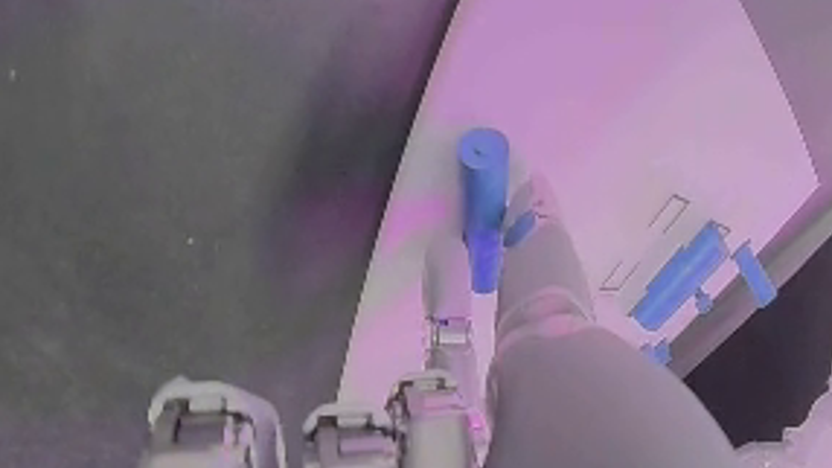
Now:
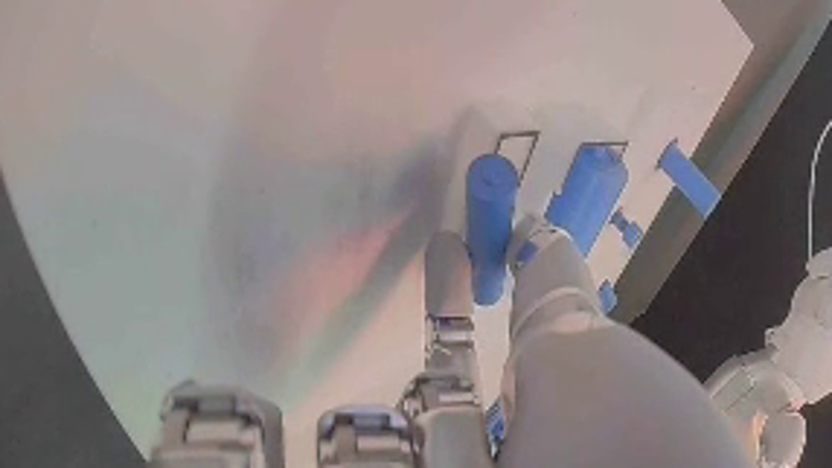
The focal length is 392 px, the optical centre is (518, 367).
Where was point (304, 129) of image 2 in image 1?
[589, 135]
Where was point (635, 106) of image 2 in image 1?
[734, 203]
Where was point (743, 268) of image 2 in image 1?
[769, 375]
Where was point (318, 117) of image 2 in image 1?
[598, 133]
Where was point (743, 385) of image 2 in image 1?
[758, 466]
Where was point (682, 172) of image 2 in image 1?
[748, 266]
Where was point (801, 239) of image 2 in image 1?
[827, 360]
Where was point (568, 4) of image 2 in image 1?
[725, 124]
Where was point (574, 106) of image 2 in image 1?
[702, 189]
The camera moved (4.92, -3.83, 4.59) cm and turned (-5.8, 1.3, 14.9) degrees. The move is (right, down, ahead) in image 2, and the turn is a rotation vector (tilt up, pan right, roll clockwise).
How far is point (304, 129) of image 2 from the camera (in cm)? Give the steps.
In image 1: (589, 135)
Lens distortion: too large to triangulate
Depth ≈ 7.2 cm
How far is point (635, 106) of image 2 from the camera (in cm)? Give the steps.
In image 1: (734, 203)
Lens distortion: too large to triangulate
Depth ≈ 17.3 cm
